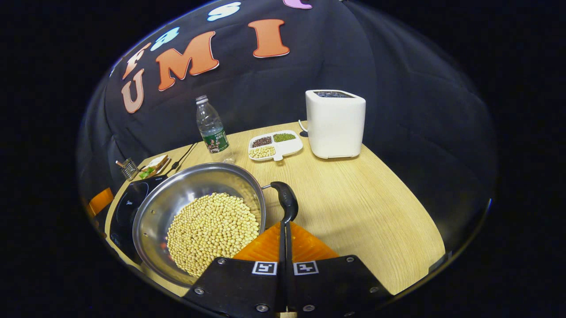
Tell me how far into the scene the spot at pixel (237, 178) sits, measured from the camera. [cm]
24.1 centimetres
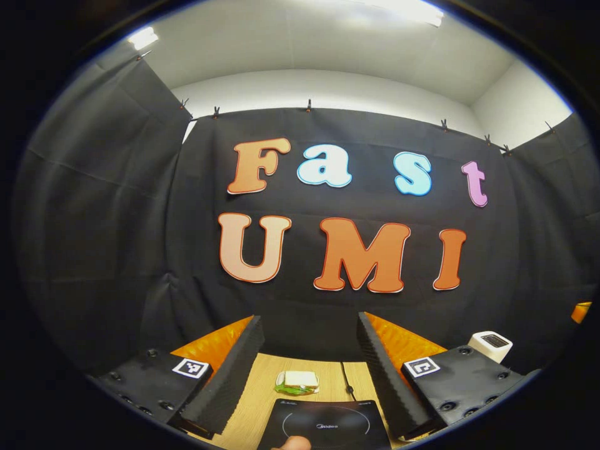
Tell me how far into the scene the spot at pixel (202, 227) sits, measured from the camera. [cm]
85.6 centimetres
